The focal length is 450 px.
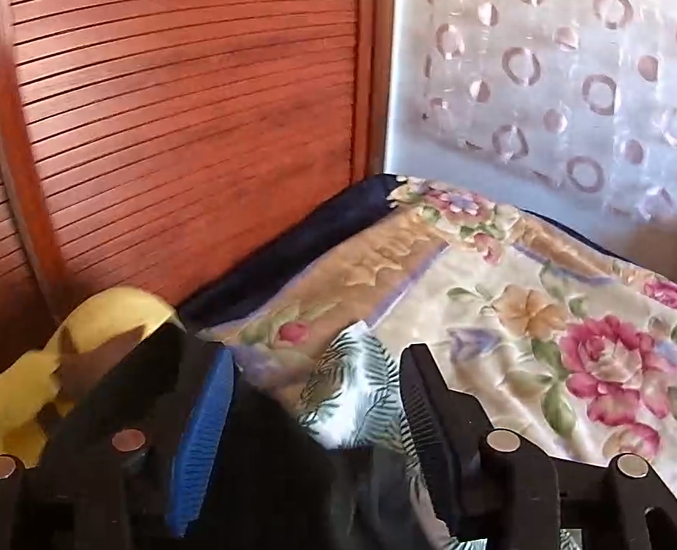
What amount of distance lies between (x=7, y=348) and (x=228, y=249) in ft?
1.183

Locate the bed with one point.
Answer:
(611, 365)

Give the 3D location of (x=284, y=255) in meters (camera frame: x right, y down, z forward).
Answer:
(-0.093, -0.034, 0.786)

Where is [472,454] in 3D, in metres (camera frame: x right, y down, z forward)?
(0.026, 0.035, 0.080)

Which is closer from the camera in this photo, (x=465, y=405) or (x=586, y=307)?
(x=465, y=405)

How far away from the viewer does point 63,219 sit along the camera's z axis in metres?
0.428

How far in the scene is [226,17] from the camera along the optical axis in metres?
0.491

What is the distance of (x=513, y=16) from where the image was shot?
4.357 ft

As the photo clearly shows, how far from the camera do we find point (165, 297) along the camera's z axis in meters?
0.608

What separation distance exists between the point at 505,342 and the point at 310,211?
1.348 feet

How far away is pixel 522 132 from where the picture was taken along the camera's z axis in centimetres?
154.0

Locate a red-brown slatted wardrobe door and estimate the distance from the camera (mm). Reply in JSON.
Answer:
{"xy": [63, 34], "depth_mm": 338}

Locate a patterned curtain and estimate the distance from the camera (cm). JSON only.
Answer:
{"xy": [647, 34], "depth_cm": 106.7}

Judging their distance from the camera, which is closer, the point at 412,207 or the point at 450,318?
the point at 450,318

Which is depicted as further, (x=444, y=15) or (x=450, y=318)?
(x=444, y=15)

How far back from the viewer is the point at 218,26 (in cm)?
48.7

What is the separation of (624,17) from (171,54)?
1420 millimetres

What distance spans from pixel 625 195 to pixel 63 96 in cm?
166.1

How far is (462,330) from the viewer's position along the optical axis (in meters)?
0.705

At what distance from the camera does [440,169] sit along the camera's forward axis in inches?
72.49
